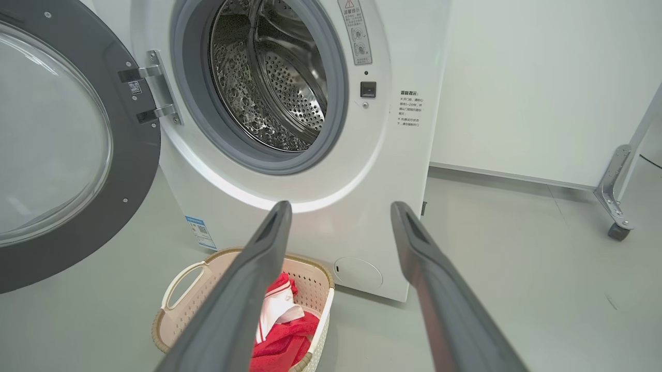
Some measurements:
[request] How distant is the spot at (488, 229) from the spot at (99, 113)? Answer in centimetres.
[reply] 91.3 centimetres.
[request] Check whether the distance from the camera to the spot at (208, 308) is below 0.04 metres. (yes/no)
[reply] No.
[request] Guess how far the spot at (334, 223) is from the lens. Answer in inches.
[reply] 18.2 inches.
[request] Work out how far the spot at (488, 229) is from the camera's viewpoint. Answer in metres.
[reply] 0.725 metres.
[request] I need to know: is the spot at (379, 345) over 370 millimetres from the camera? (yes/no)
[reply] Yes.
